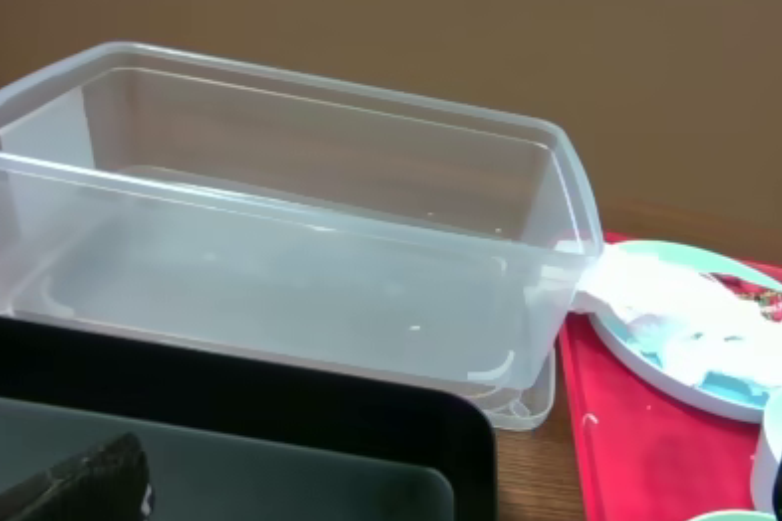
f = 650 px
> Is it a move to the right to line the TCP up with the black tray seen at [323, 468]? Answer yes or no.
No
> Is the light blue plate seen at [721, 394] to the gripper's left or to its right?
Should be right.
> Sideways move to line up with the white napkin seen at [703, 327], please.
That's 14.1 centimetres to the right.
> Is moving up or moving down in the wrist cam view what aims the gripper at the black tray?
Down from the camera's view.
> Measured only along the gripper's pointing direction, how far away from the fingertips is the black tray?
Looks like 14.6 centimetres.
